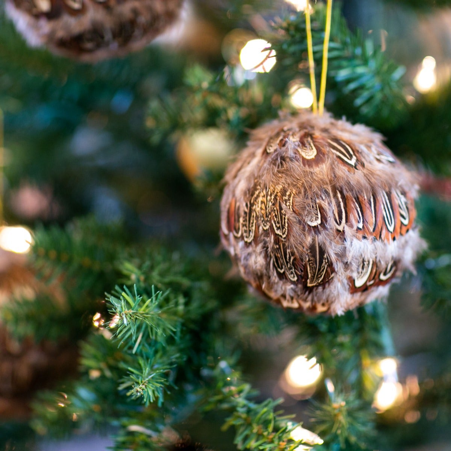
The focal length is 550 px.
The camera is separated from the pine branch at (347, 67) by 23.5cm.
